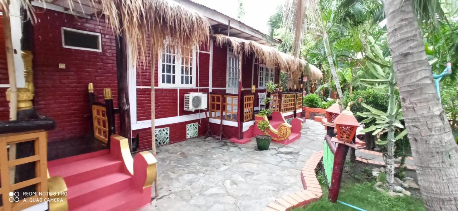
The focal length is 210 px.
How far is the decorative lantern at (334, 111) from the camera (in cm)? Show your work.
Opposite edges: (340, 103), (327, 120)
Real size ≈ 39.0 cm
Apparent size = √((340 - 327)² + (120 - 103)²) = 21 px
Depth = focal length × real size / apparent size = 210 × 39.0 / 21 = 390.0 cm
